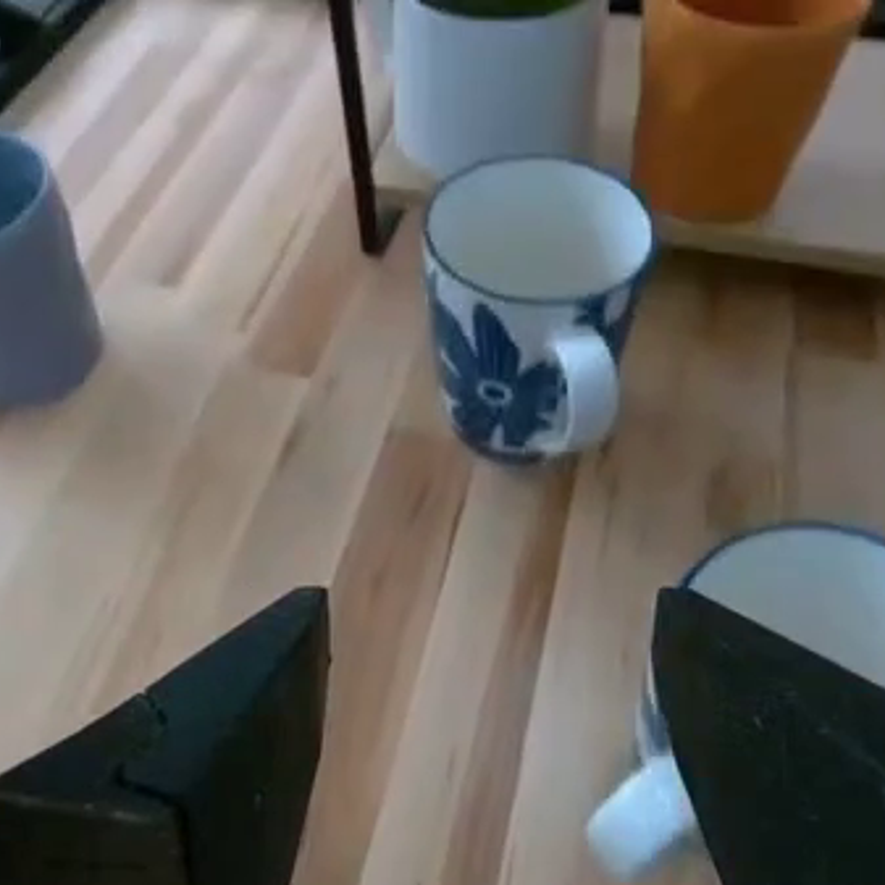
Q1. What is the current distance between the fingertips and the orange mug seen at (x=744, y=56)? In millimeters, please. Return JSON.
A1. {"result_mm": 312}

